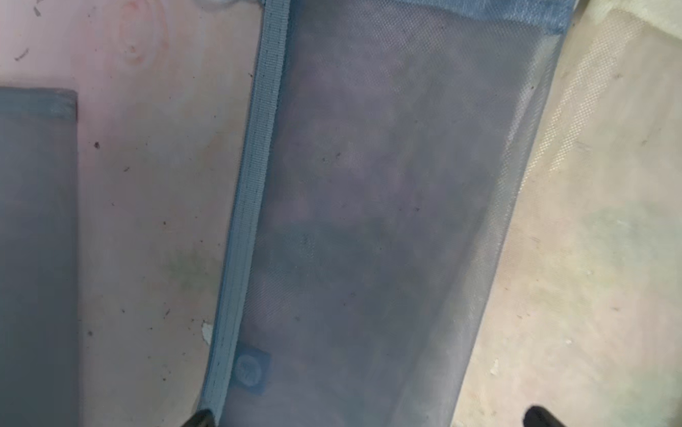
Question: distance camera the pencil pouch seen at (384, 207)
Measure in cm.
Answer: 14.6 cm.

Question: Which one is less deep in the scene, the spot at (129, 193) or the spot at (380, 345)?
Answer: The spot at (380, 345).

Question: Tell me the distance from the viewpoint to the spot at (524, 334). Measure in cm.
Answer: 13.5 cm.

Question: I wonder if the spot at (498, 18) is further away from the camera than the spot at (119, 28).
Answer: No.

